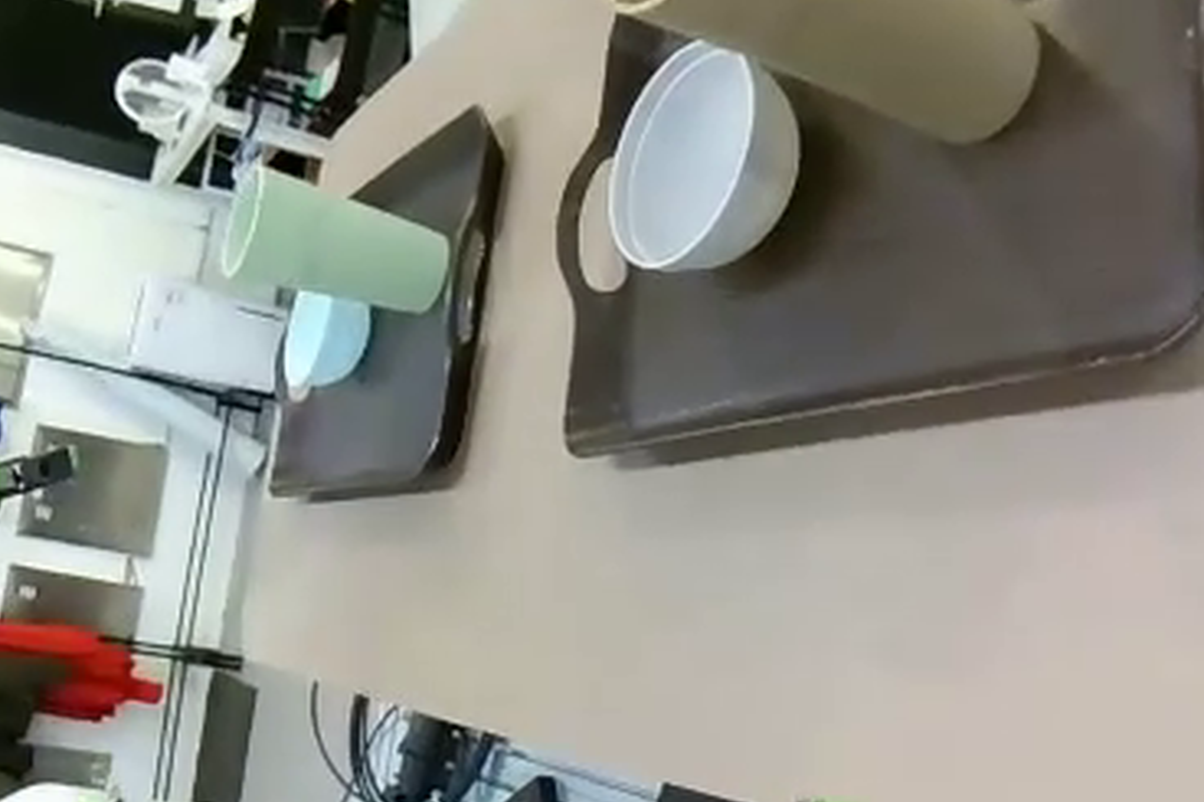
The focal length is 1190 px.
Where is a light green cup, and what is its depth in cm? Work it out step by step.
Pixel: (296, 237)
Edges: (329, 291), (346, 198)
Span in pixels = √((346 - 329)² + (291 - 198)²) = 95 px
Actual span ≈ 6.9 cm
Distance from the camera = focal length × actual span / span in pixels = 1190 × 6.9 / 95 = 86.4 cm
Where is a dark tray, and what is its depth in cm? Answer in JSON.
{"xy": [930, 270], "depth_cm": 44.2}
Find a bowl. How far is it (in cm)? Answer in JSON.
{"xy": [688, 139], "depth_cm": 56.2}
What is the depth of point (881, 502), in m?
0.46
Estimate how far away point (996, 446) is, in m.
0.40
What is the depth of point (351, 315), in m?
0.96
